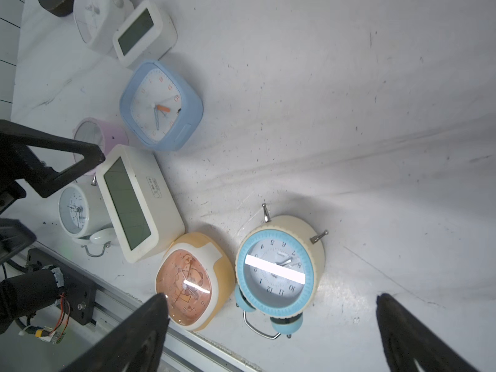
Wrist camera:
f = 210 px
Up or down, in the image from the gripper's camera, to point the fingers at the blue clock at (161,107)?
=> up
Operator question: is the blue clock at (161,107) to the gripper's left in this view? Answer yes or no.
=> yes
Would lining up on the white alarm clock at (142,211) mean heading right? Answer yes or no.
=> no
What forward advance puts the fingertips level with the white alarm clock at (142,211)?
=> 0.16m
